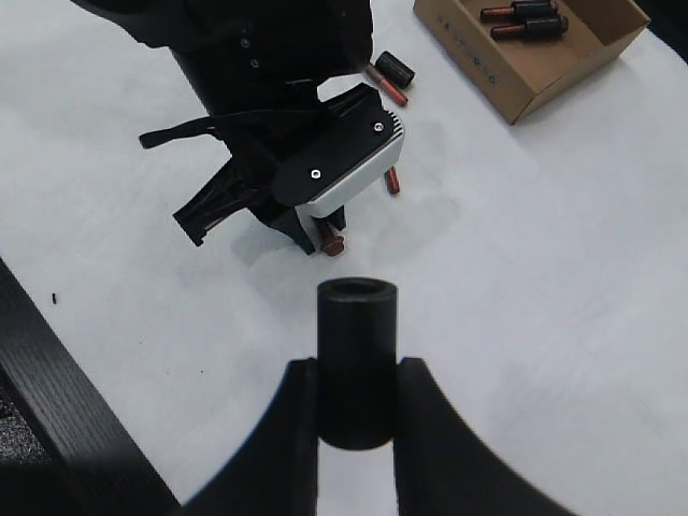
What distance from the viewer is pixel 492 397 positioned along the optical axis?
0.404 meters

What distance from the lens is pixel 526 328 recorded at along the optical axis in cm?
42.5

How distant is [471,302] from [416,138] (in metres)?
0.152

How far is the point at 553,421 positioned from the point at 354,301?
35.8cm

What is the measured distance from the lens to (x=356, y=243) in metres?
0.431

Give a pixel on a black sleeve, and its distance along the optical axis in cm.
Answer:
[357, 355], 10.8 cm

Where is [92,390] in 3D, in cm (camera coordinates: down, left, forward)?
(10.9, 18.0, 37.2)

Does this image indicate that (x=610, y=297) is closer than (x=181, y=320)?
No

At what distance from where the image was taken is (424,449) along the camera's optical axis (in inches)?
3.17

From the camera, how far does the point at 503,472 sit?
7.5 cm

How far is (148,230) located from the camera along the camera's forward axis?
1.359ft

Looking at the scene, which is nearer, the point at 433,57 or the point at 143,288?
the point at 143,288

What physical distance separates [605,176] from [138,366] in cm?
41.9

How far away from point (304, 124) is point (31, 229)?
10.10 inches

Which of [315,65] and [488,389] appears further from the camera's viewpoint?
[488,389]

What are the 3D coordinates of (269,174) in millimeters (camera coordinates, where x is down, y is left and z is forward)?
(-33, 44, 286)

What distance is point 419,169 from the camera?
0.460 meters

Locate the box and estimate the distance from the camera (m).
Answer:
[506, 80], 0.453 m

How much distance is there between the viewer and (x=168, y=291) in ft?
1.314
